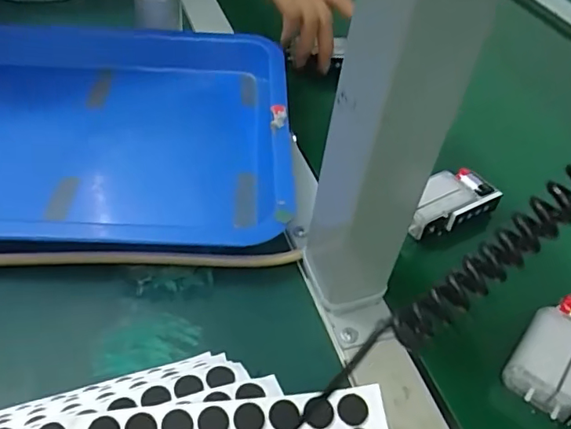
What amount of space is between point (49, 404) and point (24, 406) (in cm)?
1.3

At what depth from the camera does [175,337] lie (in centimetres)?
31.4

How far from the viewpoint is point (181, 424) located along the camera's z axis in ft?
0.830

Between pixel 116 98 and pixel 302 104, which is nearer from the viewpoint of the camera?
pixel 116 98

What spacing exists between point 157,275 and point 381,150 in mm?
172

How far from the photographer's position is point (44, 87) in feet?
1.528

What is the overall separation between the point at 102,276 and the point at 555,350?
0.901ft

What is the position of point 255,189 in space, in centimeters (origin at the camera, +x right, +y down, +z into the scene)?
(-2.3, -1.9, 41.1)

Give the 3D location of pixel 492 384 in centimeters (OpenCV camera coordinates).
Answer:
(29.3, 24.1, 77.0)

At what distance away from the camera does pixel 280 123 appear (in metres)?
0.412

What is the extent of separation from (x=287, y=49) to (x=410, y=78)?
1.043 ft

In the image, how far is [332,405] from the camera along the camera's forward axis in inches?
10.40

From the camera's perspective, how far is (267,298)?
34.1cm

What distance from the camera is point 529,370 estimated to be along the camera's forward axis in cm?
29.9

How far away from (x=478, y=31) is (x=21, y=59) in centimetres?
42.1

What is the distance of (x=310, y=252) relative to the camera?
355mm

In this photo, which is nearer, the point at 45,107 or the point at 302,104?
the point at 45,107

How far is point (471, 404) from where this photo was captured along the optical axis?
776 mm

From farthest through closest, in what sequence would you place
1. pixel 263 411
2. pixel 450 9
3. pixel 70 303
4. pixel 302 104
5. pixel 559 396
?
pixel 302 104, pixel 70 303, pixel 559 396, pixel 263 411, pixel 450 9

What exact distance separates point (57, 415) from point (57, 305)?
0.259 feet

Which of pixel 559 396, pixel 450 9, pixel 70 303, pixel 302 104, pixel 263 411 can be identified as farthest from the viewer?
pixel 302 104

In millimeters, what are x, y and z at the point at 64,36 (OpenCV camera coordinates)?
(-202, -163, 483)

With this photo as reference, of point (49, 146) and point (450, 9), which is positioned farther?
point (49, 146)
